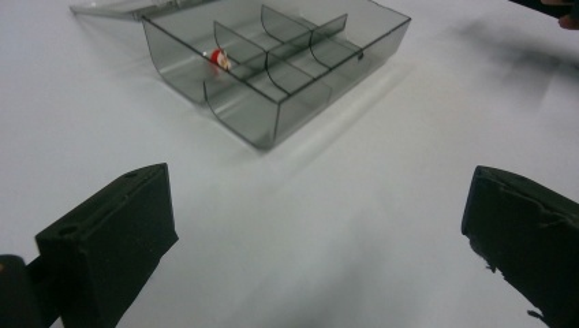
whats closer to the camera the spot at (294,263) or the spot at (178,144)
1) the spot at (178,144)
2) the spot at (294,263)
2)
In three-dimensional space, how far apart are the spot at (514,241) and the spot at (273,55)?
1) 63.9cm
2) 21.4cm
3) 36.9cm
2)
Give me the depth of the spot at (273,55).
1) 24.2cm
2) 15.2cm
1)
How far is the spot at (90,105) to the spot at (320,86)?
1) 7.6cm
2) 32.1cm
3) 15.6cm
4) 3.7cm
3)
